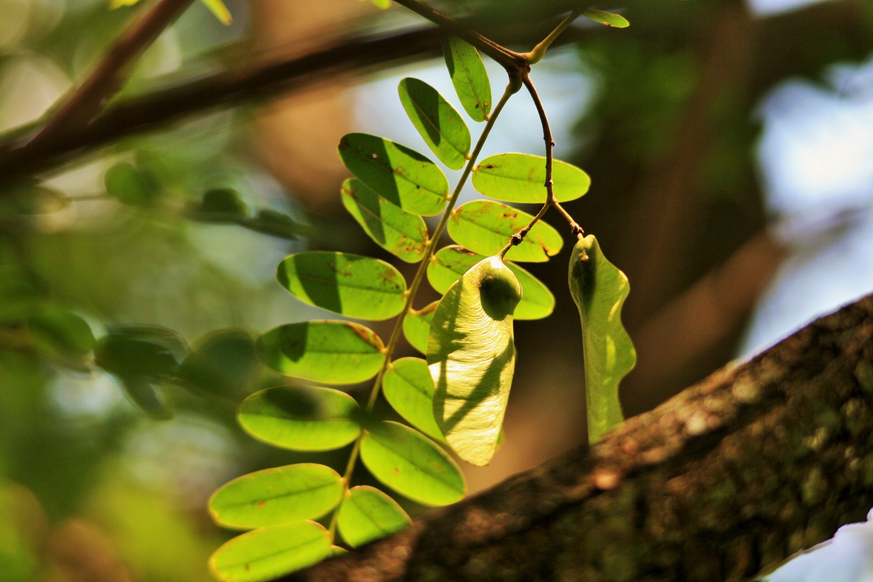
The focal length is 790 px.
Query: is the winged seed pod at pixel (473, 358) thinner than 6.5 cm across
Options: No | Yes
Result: Yes
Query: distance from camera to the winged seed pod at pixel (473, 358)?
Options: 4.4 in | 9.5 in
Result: 9.5 in
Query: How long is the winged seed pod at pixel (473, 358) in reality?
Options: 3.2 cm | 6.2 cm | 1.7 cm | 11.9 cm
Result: 6.2 cm
